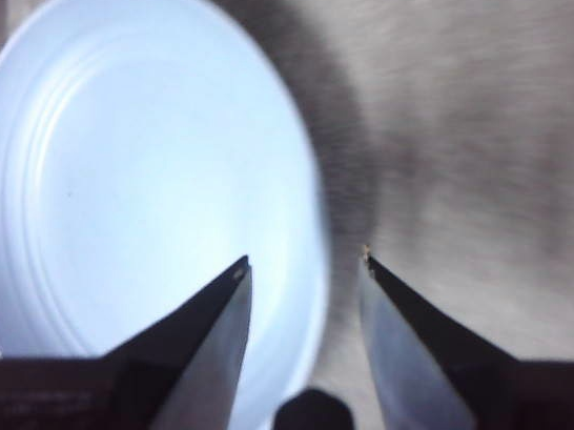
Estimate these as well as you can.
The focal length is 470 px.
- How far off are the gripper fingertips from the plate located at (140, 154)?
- From the end effector fingertips to the plate located at (140, 154) it is 12.0 centimeters.
